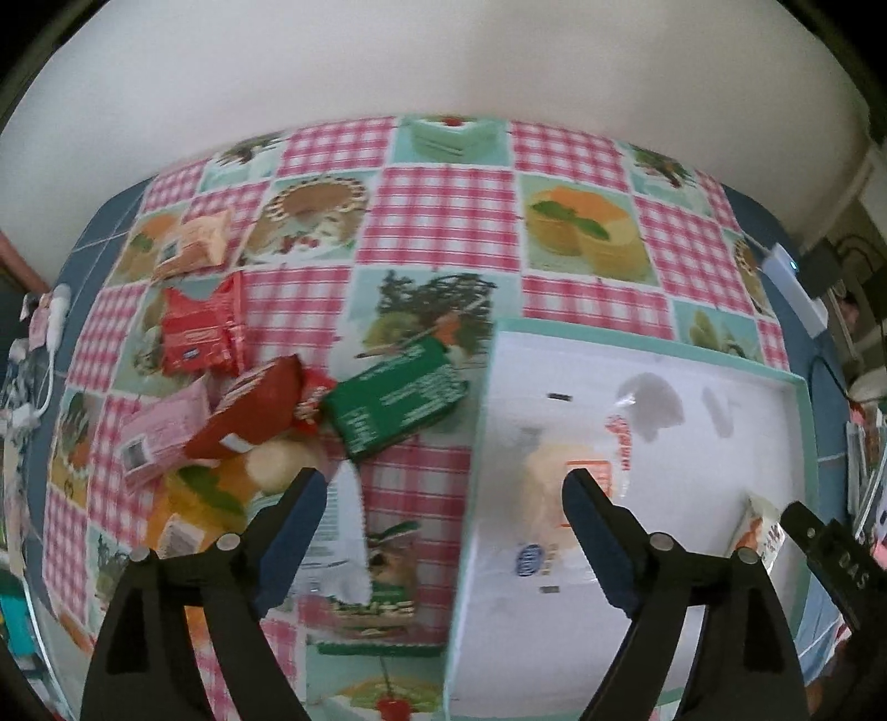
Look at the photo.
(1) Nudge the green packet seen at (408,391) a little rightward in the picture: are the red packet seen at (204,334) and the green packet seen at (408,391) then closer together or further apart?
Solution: further apart
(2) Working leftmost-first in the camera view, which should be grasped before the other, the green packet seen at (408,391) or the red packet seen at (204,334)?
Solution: the red packet
